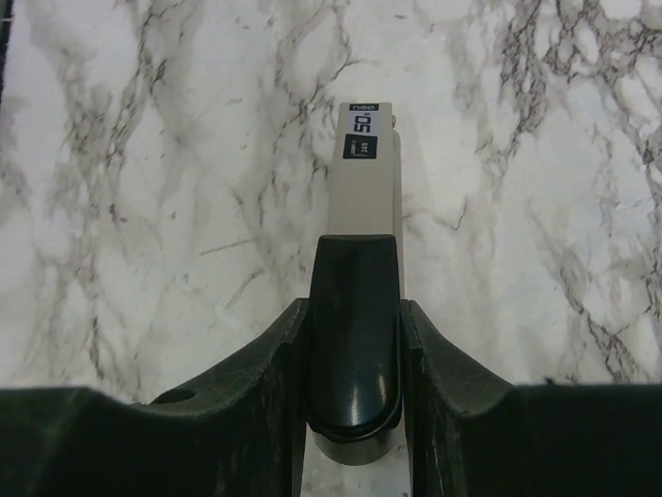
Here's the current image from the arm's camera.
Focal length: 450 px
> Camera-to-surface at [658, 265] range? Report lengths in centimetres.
18.5
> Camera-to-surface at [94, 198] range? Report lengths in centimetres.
25.5
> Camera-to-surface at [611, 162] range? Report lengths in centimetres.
20.2
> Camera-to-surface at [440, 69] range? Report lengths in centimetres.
23.3
